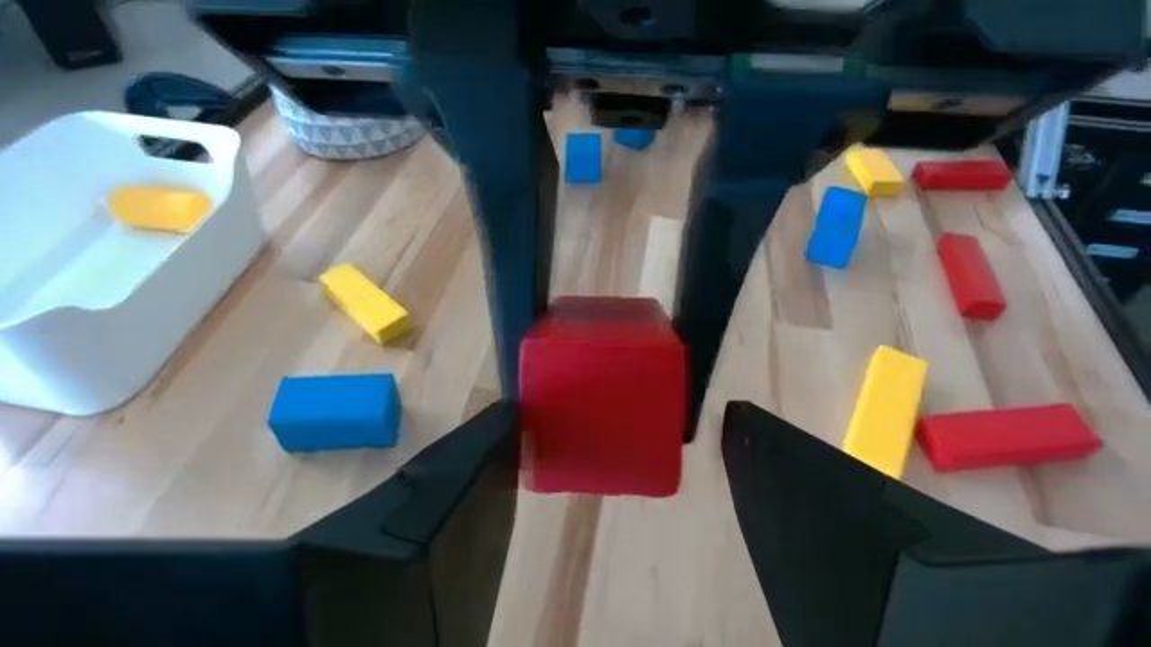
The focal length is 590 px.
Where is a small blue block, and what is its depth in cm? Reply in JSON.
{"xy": [585, 142], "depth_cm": 49.9}
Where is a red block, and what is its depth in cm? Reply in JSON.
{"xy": [601, 349], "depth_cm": 10.5}
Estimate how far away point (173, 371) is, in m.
0.36
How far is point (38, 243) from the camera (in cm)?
40.2
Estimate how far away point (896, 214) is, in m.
0.48
